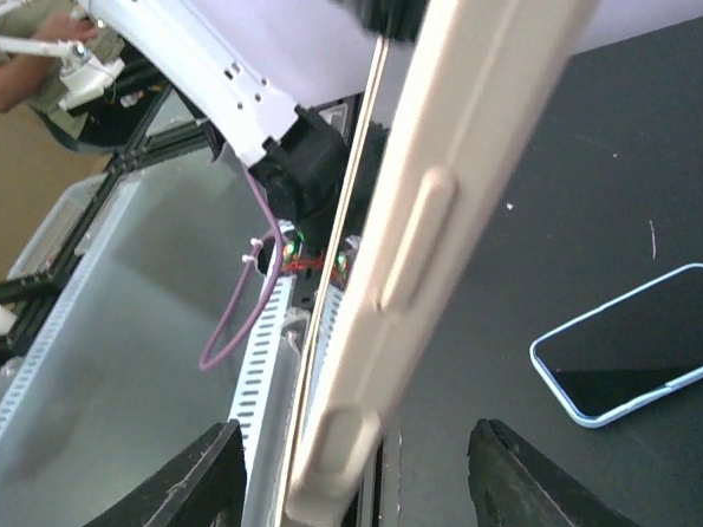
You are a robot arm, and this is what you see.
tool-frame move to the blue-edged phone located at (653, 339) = right: 9 inches, then down: 4 inches, then forward: 8 inches
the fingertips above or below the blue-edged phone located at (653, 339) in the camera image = below
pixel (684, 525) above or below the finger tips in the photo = below
